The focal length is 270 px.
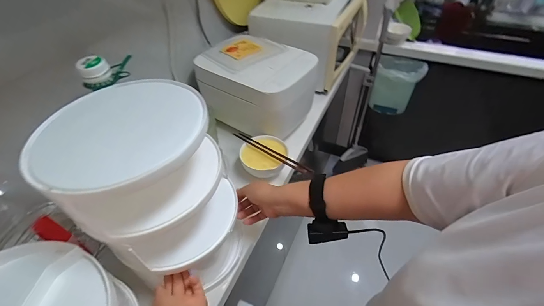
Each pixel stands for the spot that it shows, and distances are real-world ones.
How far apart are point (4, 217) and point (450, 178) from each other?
67.5cm

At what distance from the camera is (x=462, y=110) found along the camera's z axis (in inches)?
60.96

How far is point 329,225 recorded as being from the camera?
47.2cm

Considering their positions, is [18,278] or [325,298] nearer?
[18,278]

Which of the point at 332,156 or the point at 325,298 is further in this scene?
the point at 332,156

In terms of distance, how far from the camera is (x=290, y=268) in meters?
1.371

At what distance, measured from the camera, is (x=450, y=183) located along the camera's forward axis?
1.025ft

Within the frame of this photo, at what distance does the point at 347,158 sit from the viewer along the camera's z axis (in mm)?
1625

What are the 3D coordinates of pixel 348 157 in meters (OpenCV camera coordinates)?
(0.459, 0.024, 1.612)

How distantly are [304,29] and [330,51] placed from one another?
0.125 metres

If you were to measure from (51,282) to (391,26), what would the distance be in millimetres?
1426

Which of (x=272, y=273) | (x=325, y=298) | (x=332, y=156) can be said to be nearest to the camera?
(x=325, y=298)

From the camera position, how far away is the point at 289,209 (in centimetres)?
49.2

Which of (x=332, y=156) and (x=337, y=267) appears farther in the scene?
(x=332, y=156)

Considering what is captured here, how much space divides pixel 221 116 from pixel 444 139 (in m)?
1.561

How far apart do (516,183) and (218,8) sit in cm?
88.4

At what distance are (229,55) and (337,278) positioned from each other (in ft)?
3.723

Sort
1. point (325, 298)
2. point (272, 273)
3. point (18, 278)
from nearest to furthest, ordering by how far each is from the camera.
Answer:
point (18, 278)
point (325, 298)
point (272, 273)

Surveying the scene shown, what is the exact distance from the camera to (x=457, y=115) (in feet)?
5.195

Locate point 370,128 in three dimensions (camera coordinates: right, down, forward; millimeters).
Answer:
(631, -157, 1739)

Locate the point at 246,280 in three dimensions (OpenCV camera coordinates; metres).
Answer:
(-0.151, 0.765, 1.625)

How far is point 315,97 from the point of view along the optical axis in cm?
102.5

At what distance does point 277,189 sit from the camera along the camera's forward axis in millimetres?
509
